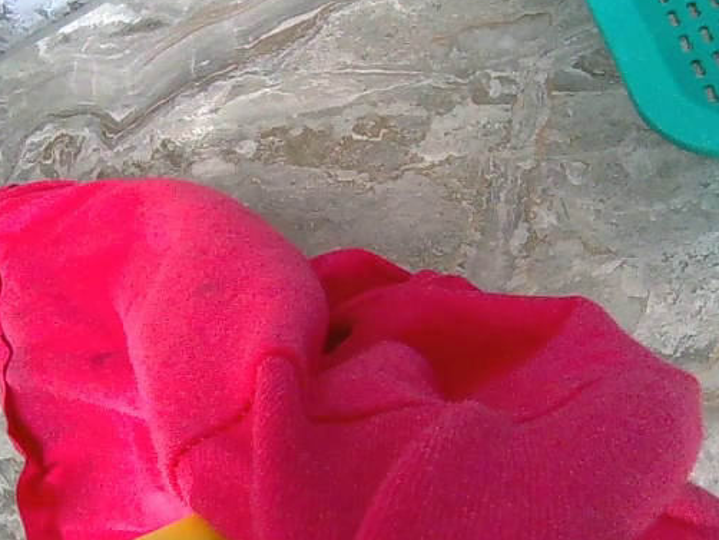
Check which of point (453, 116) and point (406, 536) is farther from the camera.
point (453, 116)
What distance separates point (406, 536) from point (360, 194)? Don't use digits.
twenty-eight centimetres
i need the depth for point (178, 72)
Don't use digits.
forty-three centimetres
